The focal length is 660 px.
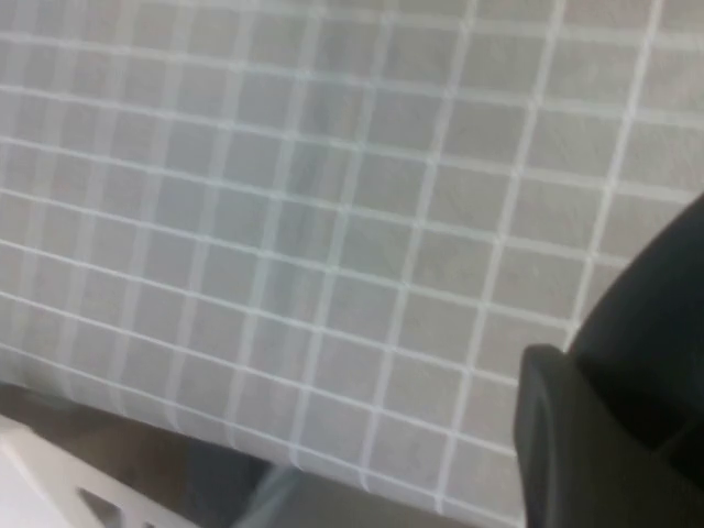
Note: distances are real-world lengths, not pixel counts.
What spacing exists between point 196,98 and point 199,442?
0.242 m

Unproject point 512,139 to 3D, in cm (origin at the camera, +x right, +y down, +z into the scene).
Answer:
(9.5, -7.5, 37.6)

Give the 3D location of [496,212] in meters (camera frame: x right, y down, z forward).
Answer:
(0.087, -0.033, 0.379)

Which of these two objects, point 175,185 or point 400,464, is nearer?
point 400,464

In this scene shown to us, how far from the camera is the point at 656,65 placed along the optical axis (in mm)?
349

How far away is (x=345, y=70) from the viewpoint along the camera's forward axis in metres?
0.413

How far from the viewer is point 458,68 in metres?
0.387

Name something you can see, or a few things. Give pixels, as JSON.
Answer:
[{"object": "headphones", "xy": [660, 298]}]

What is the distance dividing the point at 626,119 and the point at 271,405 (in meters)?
0.271

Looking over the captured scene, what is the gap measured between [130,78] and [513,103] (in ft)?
0.883

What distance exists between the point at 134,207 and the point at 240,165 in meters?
0.089

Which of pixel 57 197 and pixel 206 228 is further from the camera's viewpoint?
pixel 57 197

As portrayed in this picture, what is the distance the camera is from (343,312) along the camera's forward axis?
41.4 cm

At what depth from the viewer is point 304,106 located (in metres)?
0.424

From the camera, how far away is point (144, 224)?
1.542 feet

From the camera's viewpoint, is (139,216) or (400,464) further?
(139,216)

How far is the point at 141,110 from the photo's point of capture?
47.1 cm

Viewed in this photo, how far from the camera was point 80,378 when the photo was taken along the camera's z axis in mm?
493
